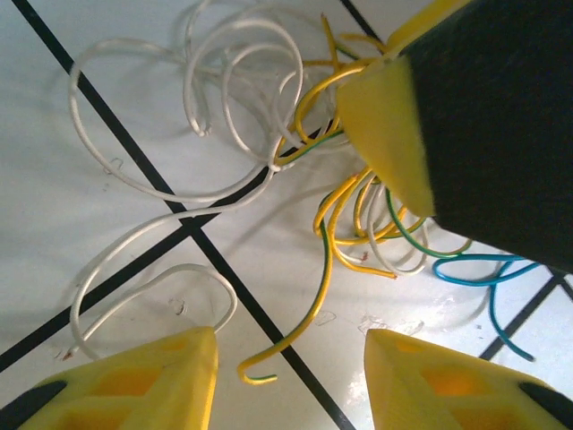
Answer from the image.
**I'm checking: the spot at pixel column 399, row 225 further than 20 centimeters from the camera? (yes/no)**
No.

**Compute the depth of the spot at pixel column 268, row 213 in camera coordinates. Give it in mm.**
Estimated at 119 millimeters.

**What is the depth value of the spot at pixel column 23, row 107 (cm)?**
10.9 centimeters or so.

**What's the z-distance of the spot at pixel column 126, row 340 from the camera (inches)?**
The depth is 4.1 inches.

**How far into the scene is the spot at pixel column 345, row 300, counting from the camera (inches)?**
4.7 inches from the camera.

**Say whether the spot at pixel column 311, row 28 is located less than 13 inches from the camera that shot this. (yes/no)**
Yes.

